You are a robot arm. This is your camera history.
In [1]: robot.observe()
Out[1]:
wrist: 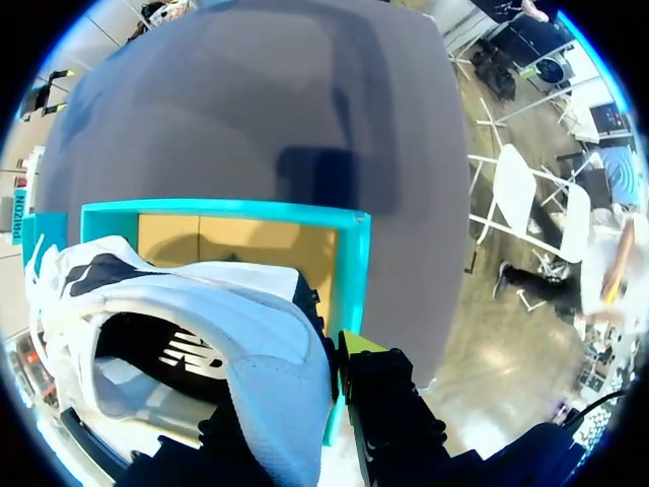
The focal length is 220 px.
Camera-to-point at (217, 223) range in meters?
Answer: 0.289
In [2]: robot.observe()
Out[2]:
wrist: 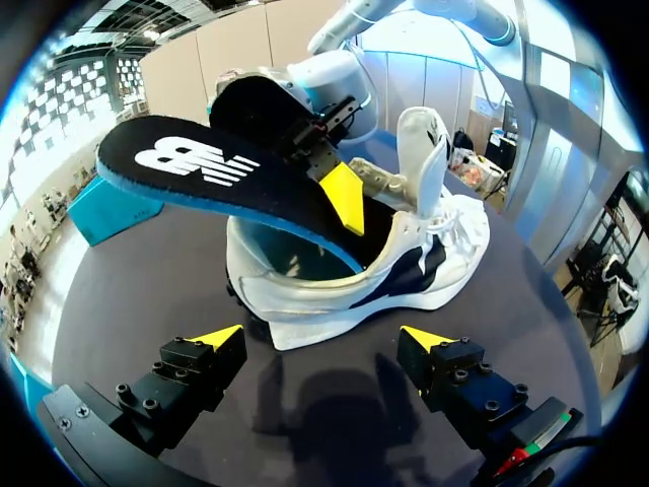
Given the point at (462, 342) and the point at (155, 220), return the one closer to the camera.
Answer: point at (462, 342)
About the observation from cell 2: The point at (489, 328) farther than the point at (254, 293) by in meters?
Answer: 0.030
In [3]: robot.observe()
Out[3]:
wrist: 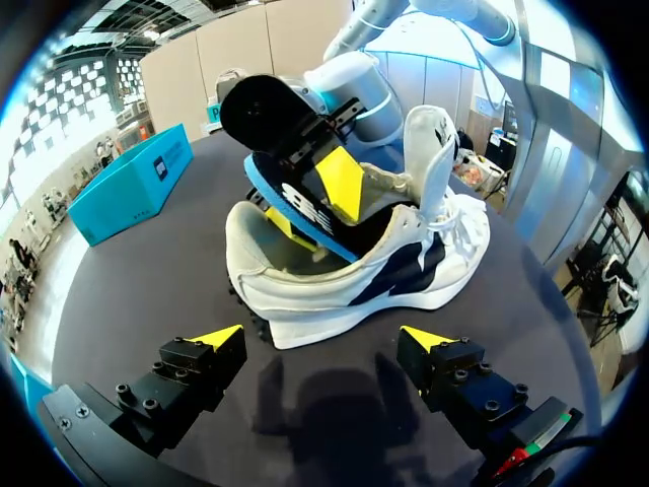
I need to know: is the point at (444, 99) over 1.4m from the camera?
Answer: yes
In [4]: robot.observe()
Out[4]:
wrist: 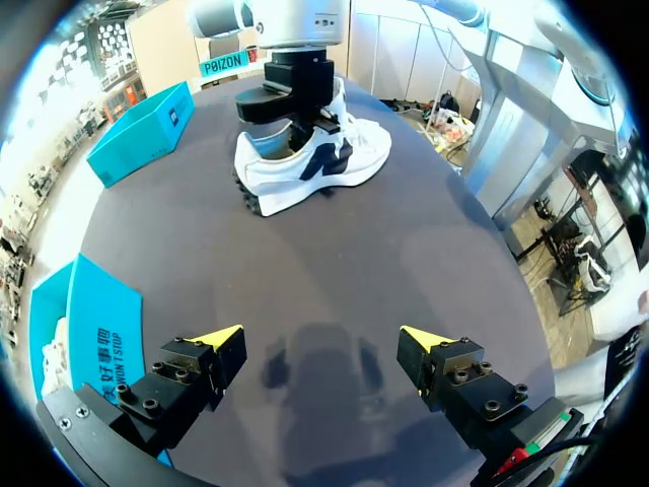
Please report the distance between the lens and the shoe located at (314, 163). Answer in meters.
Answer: 0.288
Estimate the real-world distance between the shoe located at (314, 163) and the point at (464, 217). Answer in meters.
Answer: 0.276
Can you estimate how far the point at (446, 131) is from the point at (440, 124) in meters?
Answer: 0.179
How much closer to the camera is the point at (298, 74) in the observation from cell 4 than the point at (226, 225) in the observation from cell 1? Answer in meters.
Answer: 0.119
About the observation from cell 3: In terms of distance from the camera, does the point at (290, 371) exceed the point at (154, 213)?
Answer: no
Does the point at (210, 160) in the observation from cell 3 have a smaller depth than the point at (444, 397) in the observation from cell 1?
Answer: yes
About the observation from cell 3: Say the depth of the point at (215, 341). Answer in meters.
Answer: 0.083
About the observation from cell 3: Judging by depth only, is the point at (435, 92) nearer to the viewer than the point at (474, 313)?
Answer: no
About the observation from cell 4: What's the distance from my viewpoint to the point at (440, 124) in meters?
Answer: 1.849
